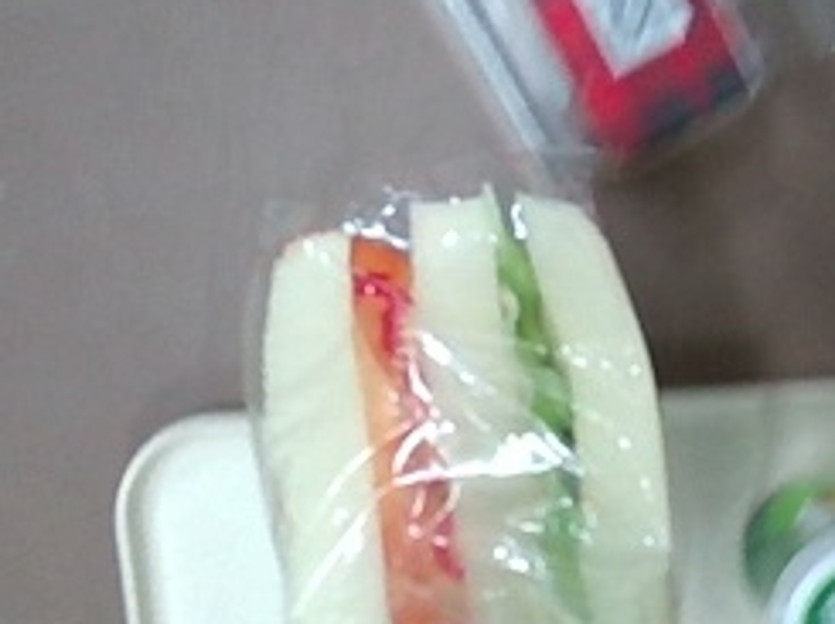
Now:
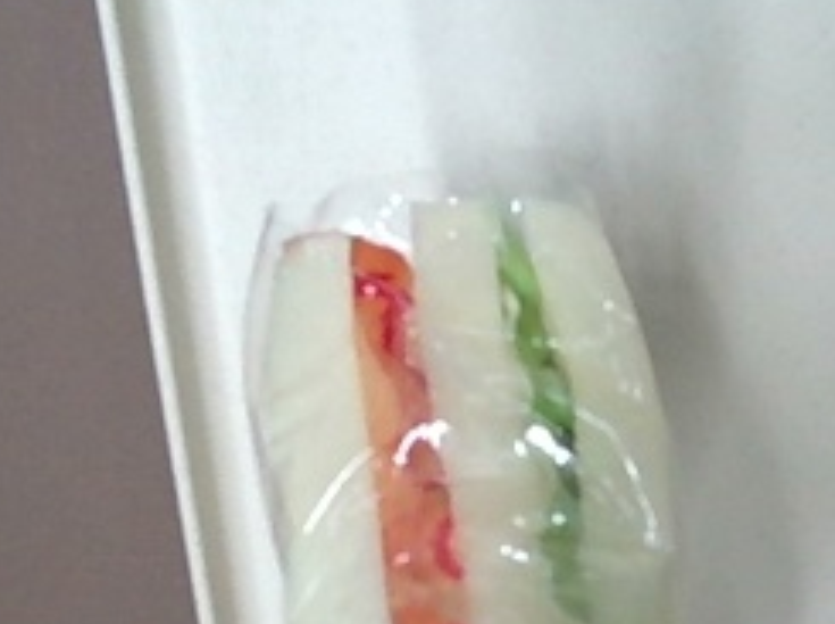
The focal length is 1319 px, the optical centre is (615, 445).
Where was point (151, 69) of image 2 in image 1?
[148, 601]
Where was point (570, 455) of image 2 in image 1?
moved
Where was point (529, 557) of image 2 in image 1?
moved
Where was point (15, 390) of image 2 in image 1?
out of view
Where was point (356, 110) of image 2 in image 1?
out of view
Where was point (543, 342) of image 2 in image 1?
moved
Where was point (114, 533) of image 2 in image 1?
out of view
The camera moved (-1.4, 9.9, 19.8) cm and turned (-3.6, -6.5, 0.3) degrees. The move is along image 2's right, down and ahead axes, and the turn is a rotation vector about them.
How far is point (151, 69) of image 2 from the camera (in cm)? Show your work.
Same point in image 1: (148, 601)
Lens distortion: small
Without the rotation = (148, 601) rotated by (3.6, 6.5, -0.3) degrees = (313, 516)
Shift in y = 516 - 69 = 447 px
Pixels from centre = 516 - 445 = 71 px
Depth = (focal length * move down - pixels from centre * move ahead) / shift = (1319 * 9.9 - 71 * 19.8) / 447 = (13058.1 - 1405.8) / 447 = 11652.3 / 447 = 26.1 cm
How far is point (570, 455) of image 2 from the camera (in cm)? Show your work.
Same point in image 1: it moved, so can't triangulate
Depth ~ 16.2 cm
